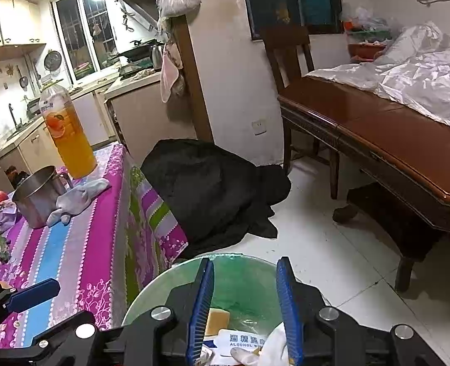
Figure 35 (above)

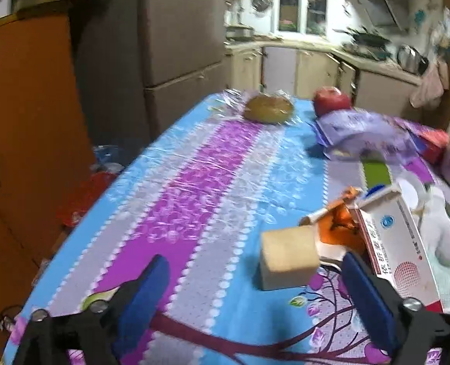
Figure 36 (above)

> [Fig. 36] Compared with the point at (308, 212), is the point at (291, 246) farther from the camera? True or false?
false
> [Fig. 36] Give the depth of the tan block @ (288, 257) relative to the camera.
6.1 in
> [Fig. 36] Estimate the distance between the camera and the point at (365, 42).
60.3 in
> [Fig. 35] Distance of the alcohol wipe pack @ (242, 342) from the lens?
12.4 in
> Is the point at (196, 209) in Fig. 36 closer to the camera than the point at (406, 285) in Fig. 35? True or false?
true
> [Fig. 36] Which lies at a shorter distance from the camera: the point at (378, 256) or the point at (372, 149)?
the point at (378, 256)
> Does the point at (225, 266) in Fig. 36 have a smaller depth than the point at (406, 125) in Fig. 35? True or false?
true
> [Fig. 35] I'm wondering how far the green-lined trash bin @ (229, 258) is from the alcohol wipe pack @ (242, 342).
5.2 in
